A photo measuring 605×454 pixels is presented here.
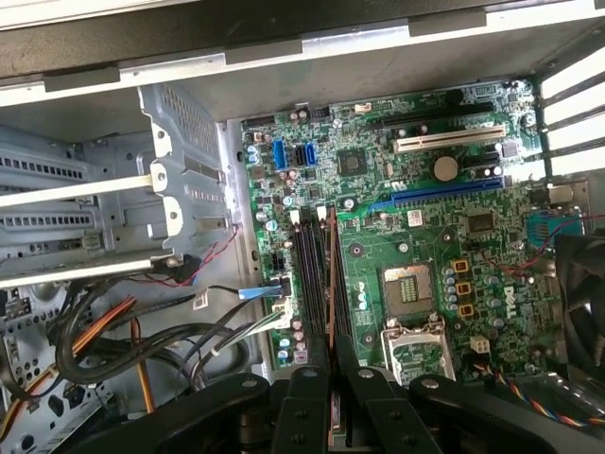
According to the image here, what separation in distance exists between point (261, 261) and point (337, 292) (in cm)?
6.8

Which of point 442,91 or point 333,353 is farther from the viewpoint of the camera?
point 442,91

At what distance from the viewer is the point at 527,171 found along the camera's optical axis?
30.5 cm

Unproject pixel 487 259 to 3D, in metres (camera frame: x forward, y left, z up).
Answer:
(0.307, -0.152, -0.024)

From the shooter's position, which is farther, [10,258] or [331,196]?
[331,196]

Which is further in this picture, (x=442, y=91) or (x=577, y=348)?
(x=442, y=91)

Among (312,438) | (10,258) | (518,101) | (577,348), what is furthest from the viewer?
(518,101)

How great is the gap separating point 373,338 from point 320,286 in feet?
0.209

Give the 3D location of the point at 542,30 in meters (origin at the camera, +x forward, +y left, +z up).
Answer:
(0.223, -0.145, 0.121)

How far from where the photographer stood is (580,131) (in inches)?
10.45

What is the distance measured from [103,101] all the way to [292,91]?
12.0cm

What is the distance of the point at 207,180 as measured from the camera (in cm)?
25.4

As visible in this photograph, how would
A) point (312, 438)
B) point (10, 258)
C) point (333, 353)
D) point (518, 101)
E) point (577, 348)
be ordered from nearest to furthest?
point (312, 438) < point (333, 353) < point (10, 258) < point (577, 348) < point (518, 101)

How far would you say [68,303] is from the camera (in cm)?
22.8

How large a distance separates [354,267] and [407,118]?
0.414 feet

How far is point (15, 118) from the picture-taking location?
223mm

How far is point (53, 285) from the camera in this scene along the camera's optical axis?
0.271m

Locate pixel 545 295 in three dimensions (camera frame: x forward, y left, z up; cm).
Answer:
(31.0, -20.4, -5.4)

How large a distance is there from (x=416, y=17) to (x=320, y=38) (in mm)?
39

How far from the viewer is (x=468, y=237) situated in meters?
0.308

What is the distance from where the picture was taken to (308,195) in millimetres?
306

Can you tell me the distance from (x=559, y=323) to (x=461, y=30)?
0.872 feet

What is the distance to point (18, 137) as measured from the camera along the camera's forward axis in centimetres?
24.0
